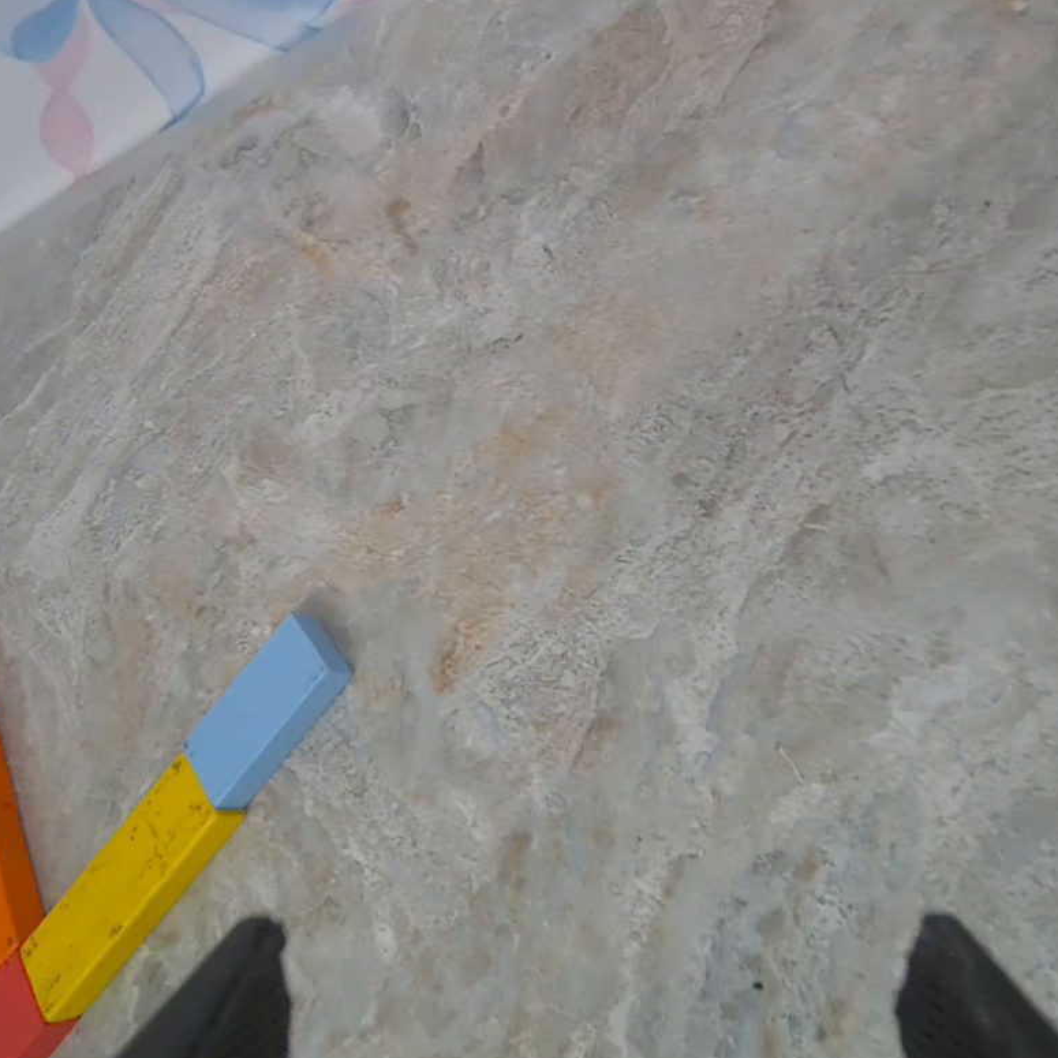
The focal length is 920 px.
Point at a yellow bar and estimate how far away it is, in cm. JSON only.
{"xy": [175, 829], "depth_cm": 32.1}
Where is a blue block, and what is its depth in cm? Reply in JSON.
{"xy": [294, 680], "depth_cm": 32.2}
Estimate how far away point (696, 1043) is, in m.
0.250
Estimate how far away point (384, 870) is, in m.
0.302
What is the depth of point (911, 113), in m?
0.313
